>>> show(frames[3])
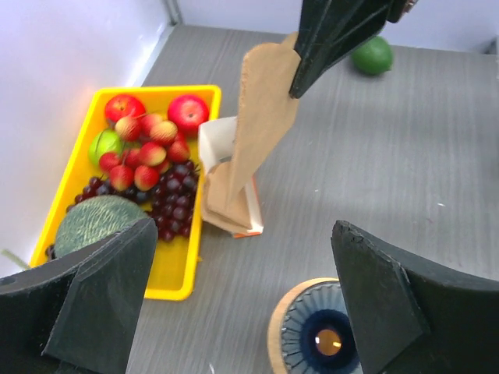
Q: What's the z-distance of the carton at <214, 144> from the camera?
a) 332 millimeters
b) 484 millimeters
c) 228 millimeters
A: b) 484 millimeters
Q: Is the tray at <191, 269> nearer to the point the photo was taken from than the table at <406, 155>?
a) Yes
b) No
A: a) Yes
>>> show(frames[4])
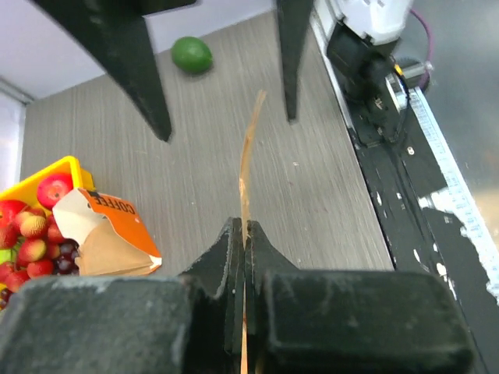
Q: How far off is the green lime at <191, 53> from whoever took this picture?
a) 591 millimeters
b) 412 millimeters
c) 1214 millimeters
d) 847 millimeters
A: a) 591 millimeters
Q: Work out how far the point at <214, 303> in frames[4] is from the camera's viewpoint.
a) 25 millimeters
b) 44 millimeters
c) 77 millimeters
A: b) 44 millimeters
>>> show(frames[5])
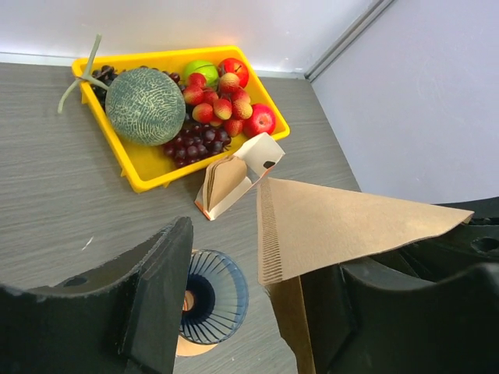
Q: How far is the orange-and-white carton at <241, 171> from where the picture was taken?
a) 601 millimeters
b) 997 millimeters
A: a) 601 millimeters
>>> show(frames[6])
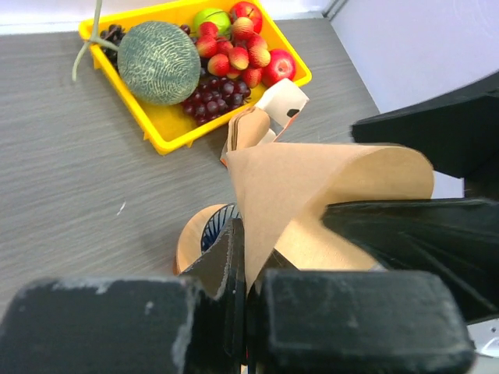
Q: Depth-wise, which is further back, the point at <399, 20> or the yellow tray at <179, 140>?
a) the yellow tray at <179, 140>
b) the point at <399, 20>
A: b) the point at <399, 20>
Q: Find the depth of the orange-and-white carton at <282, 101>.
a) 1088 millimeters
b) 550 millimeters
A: b) 550 millimeters
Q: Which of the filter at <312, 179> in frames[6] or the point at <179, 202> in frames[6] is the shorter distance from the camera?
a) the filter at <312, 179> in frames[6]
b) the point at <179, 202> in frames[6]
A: a) the filter at <312, 179> in frames[6]
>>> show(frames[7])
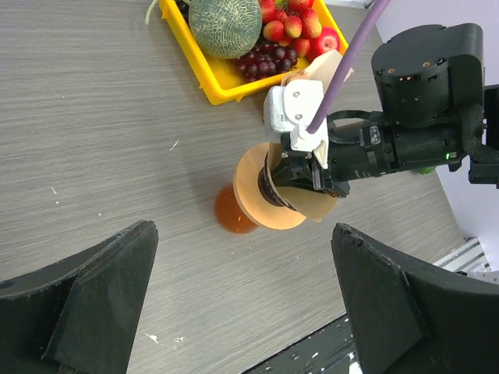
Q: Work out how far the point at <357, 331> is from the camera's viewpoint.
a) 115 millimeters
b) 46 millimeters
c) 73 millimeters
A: a) 115 millimeters
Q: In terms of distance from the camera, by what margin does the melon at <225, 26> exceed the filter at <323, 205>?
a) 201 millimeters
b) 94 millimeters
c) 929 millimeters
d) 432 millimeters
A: b) 94 millimeters
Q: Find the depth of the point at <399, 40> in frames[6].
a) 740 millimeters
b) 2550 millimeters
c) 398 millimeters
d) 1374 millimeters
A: a) 740 millimeters
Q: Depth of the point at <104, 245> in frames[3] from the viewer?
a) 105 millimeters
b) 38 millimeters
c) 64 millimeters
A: a) 105 millimeters
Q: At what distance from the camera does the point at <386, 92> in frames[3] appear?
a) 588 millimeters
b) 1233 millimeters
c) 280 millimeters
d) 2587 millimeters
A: a) 588 millimeters
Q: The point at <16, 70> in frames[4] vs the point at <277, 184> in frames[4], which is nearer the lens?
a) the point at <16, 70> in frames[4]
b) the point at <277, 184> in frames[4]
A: b) the point at <277, 184> in frames[4]
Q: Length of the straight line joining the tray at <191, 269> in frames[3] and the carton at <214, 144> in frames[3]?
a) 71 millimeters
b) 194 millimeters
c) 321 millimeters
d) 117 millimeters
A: b) 194 millimeters
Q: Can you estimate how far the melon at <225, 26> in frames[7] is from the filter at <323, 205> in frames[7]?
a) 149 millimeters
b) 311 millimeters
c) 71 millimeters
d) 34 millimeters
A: b) 311 millimeters
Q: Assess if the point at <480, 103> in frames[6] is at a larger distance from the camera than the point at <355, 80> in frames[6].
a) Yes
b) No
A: b) No
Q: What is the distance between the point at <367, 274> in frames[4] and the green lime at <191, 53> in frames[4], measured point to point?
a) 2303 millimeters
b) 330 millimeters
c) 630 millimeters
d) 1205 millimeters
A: c) 630 millimeters
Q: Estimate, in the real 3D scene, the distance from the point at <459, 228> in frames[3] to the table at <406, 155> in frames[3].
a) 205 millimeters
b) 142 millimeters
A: b) 142 millimeters
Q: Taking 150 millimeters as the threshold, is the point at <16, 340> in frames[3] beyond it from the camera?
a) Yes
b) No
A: b) No
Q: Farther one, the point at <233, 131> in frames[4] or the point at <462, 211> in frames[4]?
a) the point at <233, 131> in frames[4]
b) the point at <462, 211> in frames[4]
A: a) the point at <233, 131> in frames[4]
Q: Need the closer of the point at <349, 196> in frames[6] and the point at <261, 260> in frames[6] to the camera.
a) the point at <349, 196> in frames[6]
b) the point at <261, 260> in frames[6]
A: b) the point at <261, 260> in frames[6]
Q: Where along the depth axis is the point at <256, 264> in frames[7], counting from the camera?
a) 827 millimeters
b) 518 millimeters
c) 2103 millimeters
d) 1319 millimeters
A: b) 518 millimeters
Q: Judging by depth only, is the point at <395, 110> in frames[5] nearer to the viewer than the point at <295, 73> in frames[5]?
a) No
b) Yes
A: b) Yes
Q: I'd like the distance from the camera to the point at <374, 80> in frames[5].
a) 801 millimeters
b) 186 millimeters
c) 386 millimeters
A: a) 801 millimeters
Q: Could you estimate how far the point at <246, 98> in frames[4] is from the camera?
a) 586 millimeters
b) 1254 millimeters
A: a) 586 millimeters
